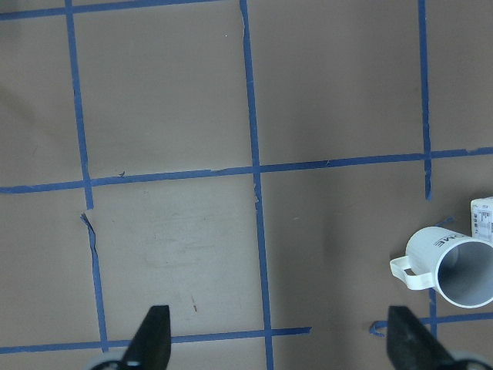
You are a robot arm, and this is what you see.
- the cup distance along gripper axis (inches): 13
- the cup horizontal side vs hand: right
